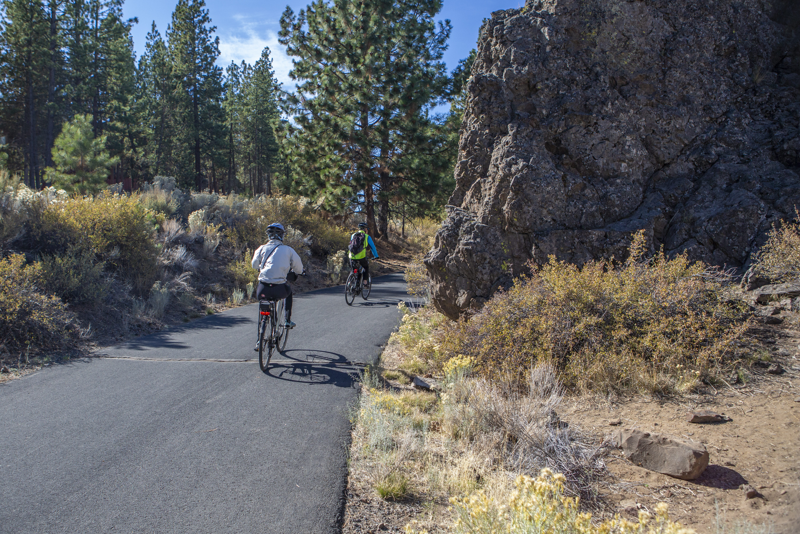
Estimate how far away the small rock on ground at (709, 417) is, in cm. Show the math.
Endpoints: (686, 418), (730, 418)
True size ≈ 39.8 cm
Size in the image = 730 - 686 = 44 px
Focal length ≈ 450 px
Distance from the camera = focal length * true size / size in the image = 450 * 39.8 / 44 = 407.0 cm
